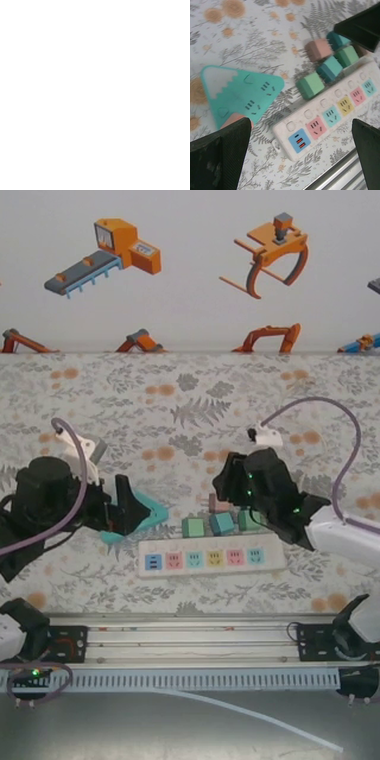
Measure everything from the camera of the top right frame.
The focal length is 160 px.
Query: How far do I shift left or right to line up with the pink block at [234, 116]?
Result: 0.102 meters left or so.
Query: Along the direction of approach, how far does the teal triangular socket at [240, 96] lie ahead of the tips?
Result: Roughly 0.091 meters ahead of the tips.
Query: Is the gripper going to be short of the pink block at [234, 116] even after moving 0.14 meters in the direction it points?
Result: no
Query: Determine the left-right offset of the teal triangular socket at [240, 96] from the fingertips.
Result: Just about 0.097 meters left.
